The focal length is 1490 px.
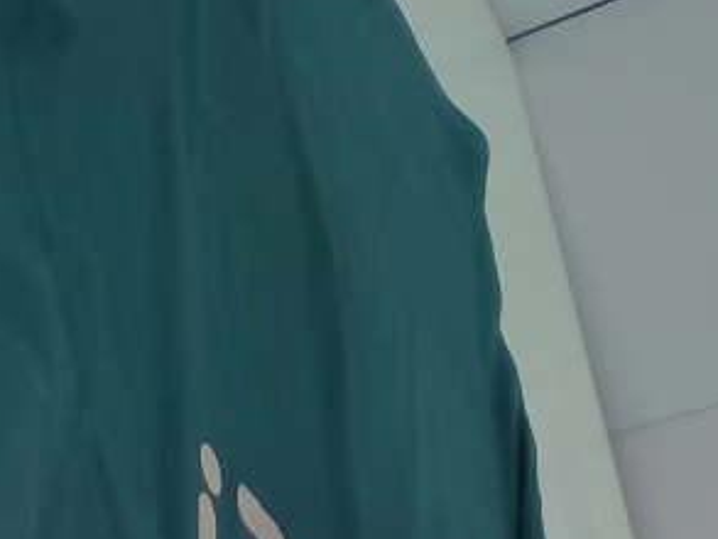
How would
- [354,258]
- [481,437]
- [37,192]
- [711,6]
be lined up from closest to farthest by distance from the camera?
[37,192] → [354,258] → [481,437] → [711,6]

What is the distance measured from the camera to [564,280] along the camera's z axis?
117.2 cm

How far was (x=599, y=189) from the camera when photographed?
1216 millimetres

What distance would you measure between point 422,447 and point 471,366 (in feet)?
0.464

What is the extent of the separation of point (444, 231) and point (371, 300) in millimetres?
188

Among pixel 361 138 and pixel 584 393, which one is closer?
pixel 361 138

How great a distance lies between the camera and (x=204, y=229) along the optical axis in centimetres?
42.8

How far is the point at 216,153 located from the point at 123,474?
16.1 cm

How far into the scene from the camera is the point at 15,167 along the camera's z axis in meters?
0.320

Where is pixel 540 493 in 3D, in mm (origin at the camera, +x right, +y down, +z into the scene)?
(92, 115, 782)

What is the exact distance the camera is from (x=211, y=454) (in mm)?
379

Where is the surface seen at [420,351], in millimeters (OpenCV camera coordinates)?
(25, 34, 630)

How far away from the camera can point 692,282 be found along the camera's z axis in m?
1.148

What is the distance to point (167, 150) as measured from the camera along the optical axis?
420 millimetres

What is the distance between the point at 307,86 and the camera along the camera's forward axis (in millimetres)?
598

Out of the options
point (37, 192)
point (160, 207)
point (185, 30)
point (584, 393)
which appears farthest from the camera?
point (584, 393)

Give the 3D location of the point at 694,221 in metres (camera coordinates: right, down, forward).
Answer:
(0.254, -0.037, 1.172)

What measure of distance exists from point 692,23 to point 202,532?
3.238 feet

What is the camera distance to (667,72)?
124.4cm

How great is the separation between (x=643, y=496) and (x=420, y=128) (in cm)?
40.9

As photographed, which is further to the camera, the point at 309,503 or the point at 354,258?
the point at 354,258

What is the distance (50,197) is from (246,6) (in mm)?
234

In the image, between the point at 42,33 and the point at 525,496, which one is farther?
the point at 525,496
